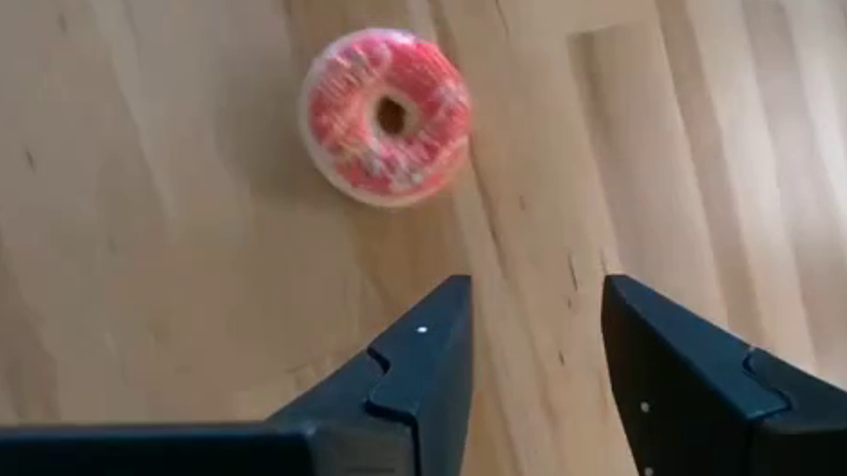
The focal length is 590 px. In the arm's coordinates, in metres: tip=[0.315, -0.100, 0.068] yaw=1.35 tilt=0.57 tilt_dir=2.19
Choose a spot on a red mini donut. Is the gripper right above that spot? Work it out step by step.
Red mini donut: pixel (382, 95)
Spot straight below the gripper: (418, 271)
Gap right in the image ≈ -0.017 m
Gap up in the image ≈ 0.049 m
Image right, in the arm's axes = (cos(yaw), sin(yaw)) = (cos(1.35), sin(1.35)) = (0.219, 0.976)
Image up, in the arm's axes = (-sin(yaw), cos(yaw)) = (-0.976, 0.219)
Move = gap right × image right + gap up × image up = -0.017 × (0.219, 0.976) + 0.049 × (-0.976, 0.219) = (-0.052, -0.006) m
Goal = tip + move = (0.315, -0.100) + (-0.052, -0.006) = (0.263, -0.106) m
Length of the move = √((-0.052)² + (-0.006)²) = 0.052 m
Lined up (within 0.02 m)? 0.052 ≥ 0.02, so no
